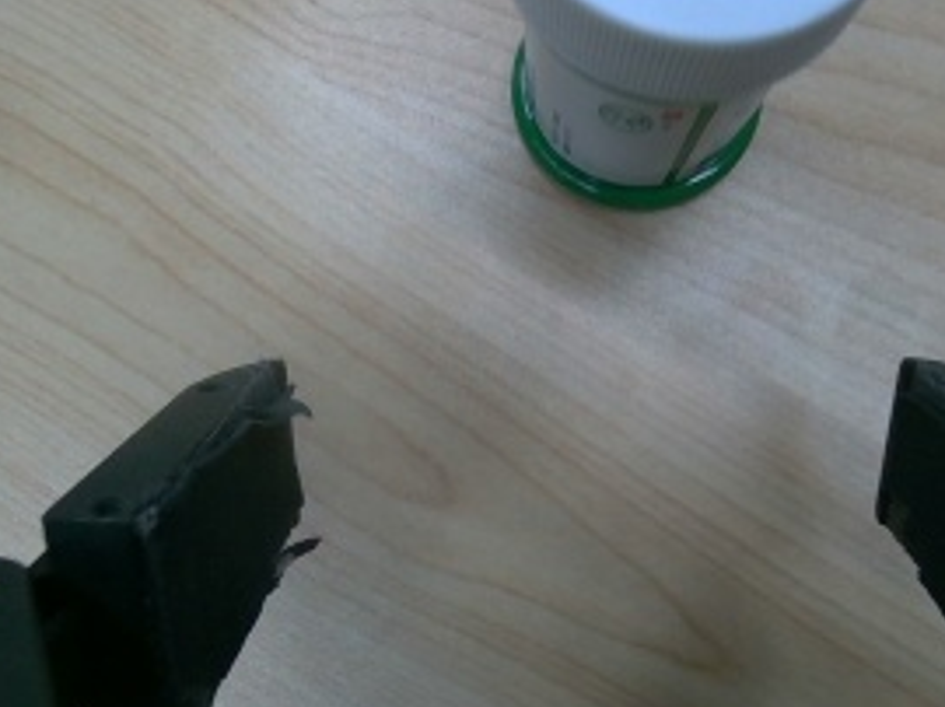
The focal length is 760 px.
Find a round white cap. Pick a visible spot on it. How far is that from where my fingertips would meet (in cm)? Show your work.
Where the fingertips would meet: pixel (587, 404), depth ≈ 11.2 cm
Round white cap: pixel (684, 19), depth ≈ 6.7 cm
Ahead = object depth - fingertip depth = 6.7 - 11.2 = -4.5 cm
Right of the fingertips ≈ 0.5 cm
Down from the fingertips ≈ -3.7 cm
Total distance = √(ahead² + right² + down²) = √((-4.5)² + 0.5² + (-3.7)²) = 5.8 cm
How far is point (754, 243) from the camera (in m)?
0.118
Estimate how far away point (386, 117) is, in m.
0.121
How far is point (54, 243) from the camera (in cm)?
12.0
